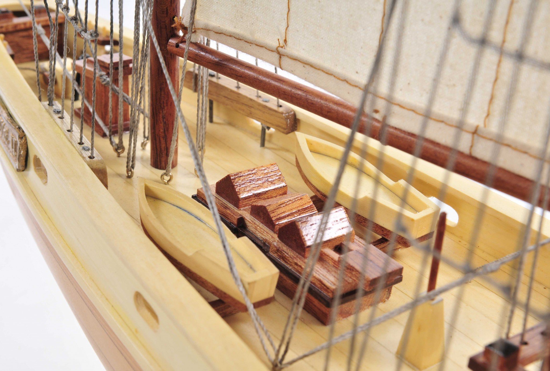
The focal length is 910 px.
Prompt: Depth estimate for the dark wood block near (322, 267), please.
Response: approximately 32 cm

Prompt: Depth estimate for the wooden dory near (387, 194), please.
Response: approximately 38 cm

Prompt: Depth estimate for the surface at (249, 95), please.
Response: approximately 45 cm

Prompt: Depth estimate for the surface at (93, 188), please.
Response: approximately 35 cm

